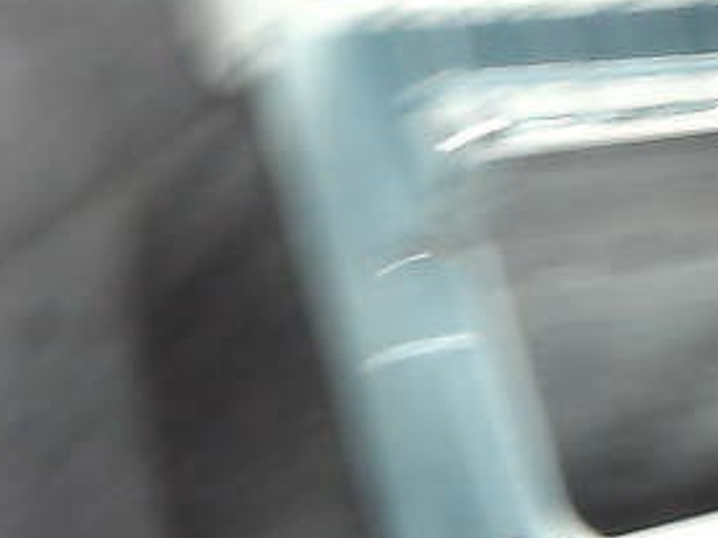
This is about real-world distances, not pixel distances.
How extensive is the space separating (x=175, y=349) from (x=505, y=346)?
76 millimetres

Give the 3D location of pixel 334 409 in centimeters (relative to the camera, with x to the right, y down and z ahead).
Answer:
(-0.6, 3.2, 27.2)

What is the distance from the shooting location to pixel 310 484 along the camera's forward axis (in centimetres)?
26.3

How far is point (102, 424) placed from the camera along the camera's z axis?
0.26 metres

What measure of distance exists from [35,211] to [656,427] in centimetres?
15.3

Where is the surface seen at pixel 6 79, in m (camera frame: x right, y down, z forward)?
(-0.081, -0.044, 0.295)

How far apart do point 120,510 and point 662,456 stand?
0.12 metres

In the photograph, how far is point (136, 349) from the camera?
0.889 feet

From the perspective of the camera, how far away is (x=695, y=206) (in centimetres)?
31.0

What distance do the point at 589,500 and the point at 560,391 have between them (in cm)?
2.8

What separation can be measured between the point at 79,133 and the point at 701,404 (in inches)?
6.40

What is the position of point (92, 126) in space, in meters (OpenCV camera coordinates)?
(-0.061, -0.033, 0.293)

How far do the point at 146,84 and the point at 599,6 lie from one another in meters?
0.12

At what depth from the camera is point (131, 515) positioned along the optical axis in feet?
0.84

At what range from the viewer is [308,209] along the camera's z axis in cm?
29.2

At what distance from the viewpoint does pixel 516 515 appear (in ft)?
0.80

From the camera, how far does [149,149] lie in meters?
0.29

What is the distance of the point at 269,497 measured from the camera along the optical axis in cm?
26.0
